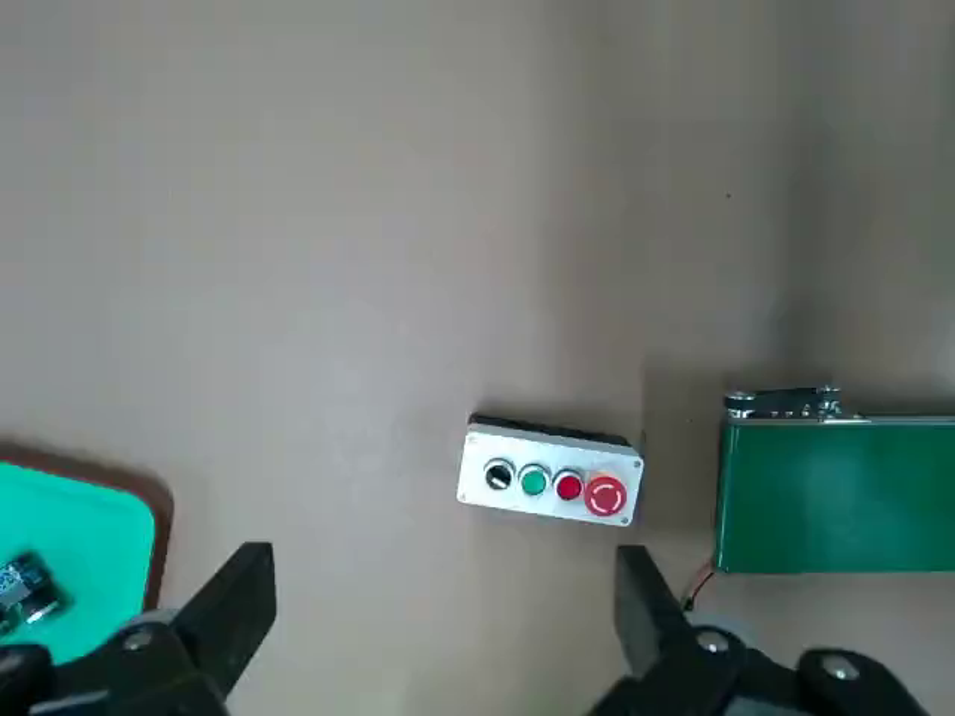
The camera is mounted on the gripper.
How far must the arm move sideways so the gripper is aligned with the control box located at [531, 469], in cm? Format: JSON Use signs: + is right.

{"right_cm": 5.0}

Looking at this photo, what's the depth of the control box located at [531, 469], in cm? Format: JSON

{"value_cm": 54.0}

